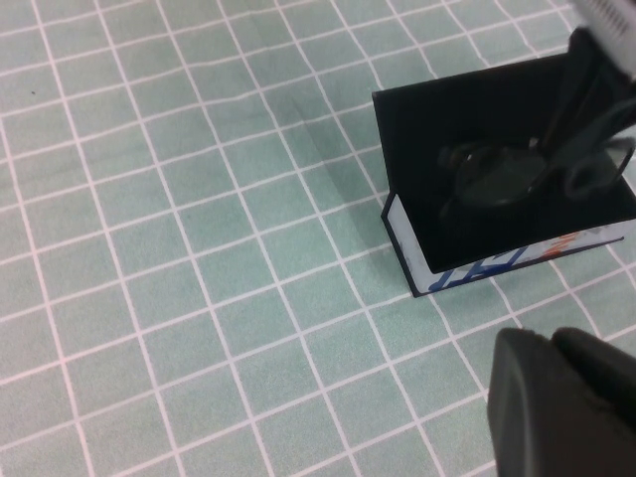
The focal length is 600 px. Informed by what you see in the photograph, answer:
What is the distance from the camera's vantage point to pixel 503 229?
1.307 ft

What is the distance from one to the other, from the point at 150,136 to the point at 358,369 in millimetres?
233

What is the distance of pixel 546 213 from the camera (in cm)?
40.6

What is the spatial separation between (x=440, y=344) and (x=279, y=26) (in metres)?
0.30

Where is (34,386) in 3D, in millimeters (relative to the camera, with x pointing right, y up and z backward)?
(-172, -85, -372)

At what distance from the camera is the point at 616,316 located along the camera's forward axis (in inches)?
16.60

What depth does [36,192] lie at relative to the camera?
0.43 meters

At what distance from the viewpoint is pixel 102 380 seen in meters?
0.38

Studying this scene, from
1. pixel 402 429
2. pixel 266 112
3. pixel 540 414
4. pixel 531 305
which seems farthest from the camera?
pixel 266 112

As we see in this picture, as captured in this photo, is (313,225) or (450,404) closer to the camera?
(450,404)

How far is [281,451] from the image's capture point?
14.45 inches

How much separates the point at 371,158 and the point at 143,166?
0.17 m

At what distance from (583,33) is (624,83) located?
0.03 meters

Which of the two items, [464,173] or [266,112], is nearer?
[464,173]

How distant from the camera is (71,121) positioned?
17.99 inches

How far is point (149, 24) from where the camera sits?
50.4cm

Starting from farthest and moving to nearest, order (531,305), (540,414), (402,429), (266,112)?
1. (266,112)
2. (531,305)
3. (402,429)
4. (540,414)

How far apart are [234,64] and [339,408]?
28.8 centimetres

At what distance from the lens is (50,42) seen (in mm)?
487

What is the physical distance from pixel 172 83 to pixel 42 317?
0.21 meters

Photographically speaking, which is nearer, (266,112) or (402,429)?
(402,429)

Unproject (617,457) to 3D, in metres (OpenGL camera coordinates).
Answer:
(0.035, -0.025, -0.071)

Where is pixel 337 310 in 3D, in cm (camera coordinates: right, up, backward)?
(1.6, -4.3, -40.8)
